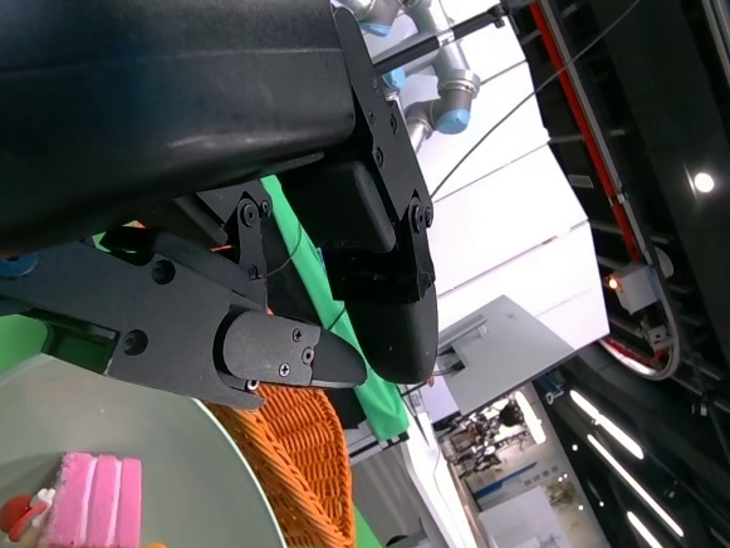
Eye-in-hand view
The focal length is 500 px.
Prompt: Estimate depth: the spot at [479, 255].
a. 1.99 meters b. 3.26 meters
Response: a.

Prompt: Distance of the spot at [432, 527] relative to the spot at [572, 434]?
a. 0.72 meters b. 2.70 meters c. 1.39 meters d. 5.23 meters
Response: d.

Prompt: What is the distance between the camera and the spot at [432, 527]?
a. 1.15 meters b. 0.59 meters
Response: a.

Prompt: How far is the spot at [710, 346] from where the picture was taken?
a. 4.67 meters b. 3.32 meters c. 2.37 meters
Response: a.

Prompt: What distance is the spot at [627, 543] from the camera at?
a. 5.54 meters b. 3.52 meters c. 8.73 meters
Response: a.

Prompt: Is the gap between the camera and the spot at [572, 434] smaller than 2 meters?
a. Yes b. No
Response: b.

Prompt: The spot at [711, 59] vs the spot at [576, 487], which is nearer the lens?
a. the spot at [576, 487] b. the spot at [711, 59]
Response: b.

